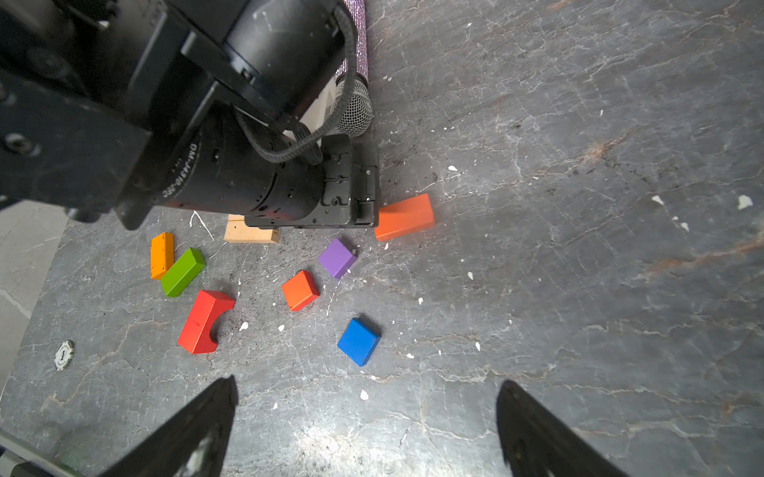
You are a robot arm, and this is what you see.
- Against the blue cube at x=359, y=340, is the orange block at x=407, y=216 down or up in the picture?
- up
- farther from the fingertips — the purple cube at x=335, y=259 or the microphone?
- the microphone
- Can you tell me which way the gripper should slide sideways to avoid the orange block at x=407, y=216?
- left
